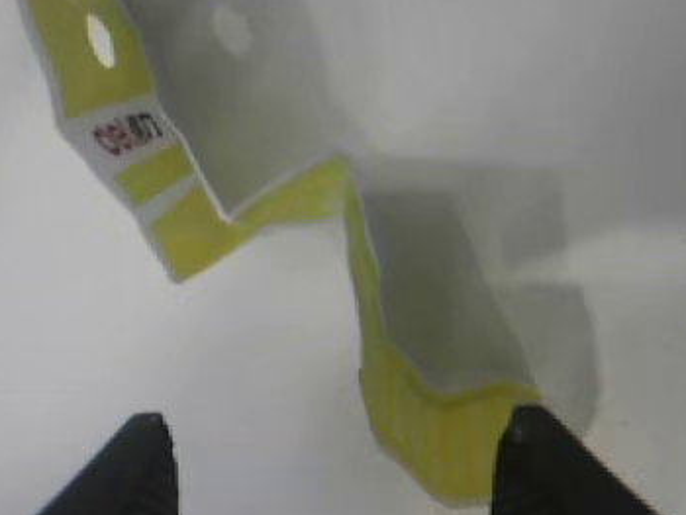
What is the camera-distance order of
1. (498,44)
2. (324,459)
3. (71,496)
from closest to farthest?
(71,496), (498,44), (324,459)

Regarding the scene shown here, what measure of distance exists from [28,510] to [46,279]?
4.5 centimetres

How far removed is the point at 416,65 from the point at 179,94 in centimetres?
3.9

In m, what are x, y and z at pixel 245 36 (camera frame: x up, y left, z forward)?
(0.036, 0.016, 0.154)

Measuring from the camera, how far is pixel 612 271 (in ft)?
0.526

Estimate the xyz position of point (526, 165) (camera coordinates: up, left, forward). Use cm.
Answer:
(1.5, -3.0, 15.7)

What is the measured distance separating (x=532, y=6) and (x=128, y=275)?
81 millimetres

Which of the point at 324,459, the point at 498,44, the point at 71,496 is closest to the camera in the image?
the point at 71,496

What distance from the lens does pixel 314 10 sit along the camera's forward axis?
0.153 metres

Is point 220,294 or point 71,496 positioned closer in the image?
point 71,496

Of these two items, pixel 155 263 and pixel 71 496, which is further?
pixel 155 263

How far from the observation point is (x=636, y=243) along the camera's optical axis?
15.9cm

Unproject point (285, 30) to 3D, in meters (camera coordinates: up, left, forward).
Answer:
(0.037, 0.009, 0.154)

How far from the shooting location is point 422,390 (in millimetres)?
164

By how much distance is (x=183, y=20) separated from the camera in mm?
155

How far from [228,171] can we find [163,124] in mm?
13

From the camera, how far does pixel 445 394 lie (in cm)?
16.5

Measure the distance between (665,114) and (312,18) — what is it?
2.29 inches

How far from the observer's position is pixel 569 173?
15.7 cm

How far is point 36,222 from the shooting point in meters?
0.165

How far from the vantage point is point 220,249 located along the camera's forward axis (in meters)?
0.150

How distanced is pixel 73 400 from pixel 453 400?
6.8cm

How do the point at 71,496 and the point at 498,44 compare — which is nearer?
the point at 71,496
